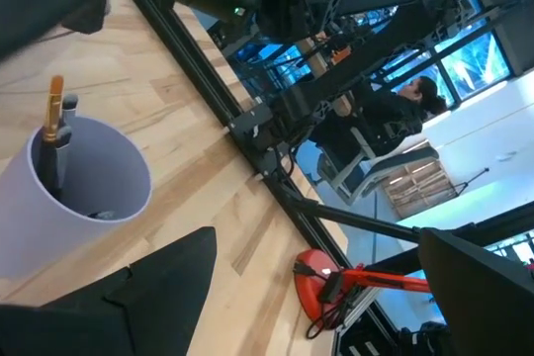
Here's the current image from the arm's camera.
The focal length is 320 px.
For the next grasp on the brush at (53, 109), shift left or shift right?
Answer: left
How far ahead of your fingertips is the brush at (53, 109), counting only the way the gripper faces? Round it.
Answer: 9 centimetres
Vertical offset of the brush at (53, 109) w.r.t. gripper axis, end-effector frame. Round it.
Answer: up 3 centimetres
